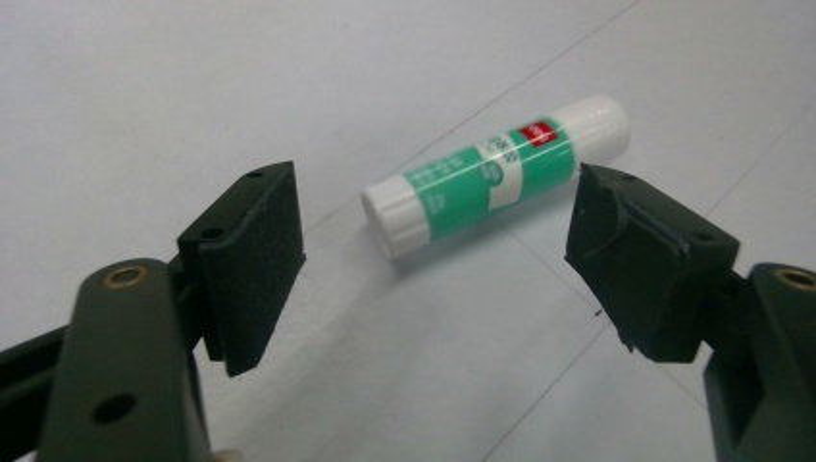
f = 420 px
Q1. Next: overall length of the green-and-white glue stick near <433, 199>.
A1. Around 9.8 centimeters, longest side.

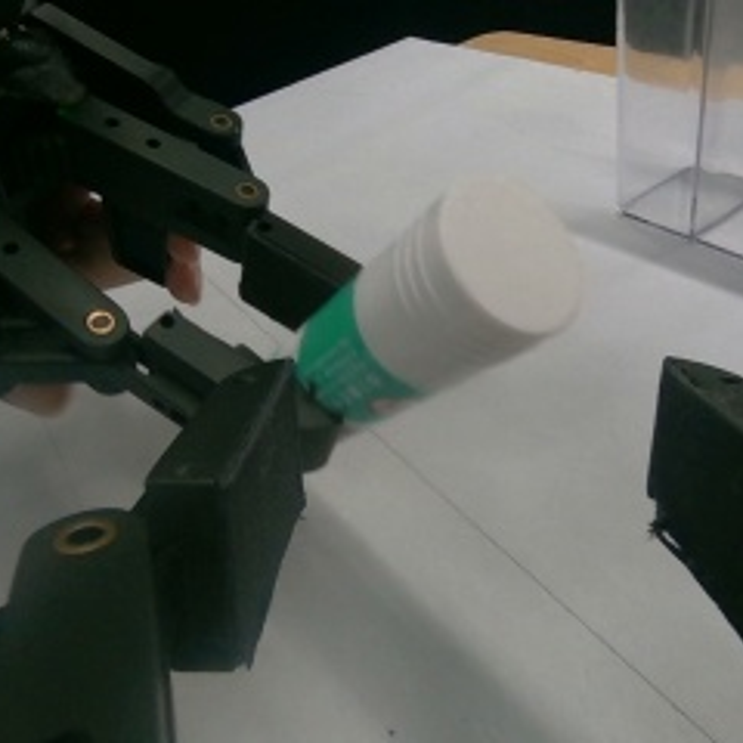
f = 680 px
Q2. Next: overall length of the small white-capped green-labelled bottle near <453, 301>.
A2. Around 5.1 centimeters, longest side.

